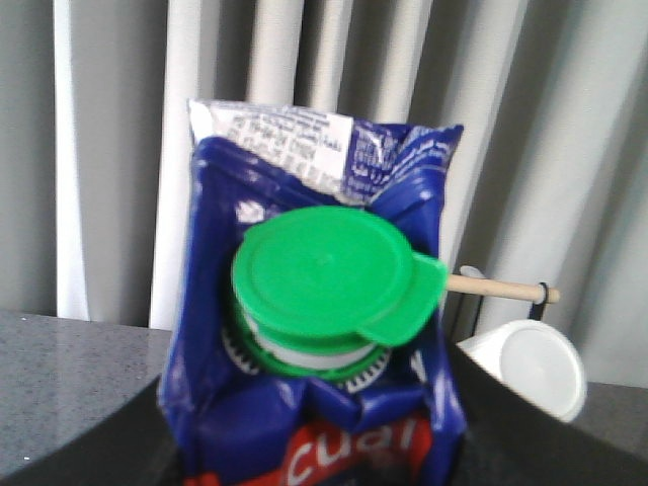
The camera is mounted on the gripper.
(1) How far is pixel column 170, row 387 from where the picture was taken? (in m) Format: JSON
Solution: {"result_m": 0.070}
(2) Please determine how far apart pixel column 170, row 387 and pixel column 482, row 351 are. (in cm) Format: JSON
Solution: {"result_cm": 32.4}
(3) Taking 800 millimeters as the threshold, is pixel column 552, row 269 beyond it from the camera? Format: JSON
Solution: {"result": false}
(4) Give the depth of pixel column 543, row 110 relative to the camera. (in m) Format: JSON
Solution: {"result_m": 0.504}
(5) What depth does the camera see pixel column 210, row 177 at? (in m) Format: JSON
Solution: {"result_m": 0.084}
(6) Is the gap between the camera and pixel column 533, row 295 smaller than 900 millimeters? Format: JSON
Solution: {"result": true}
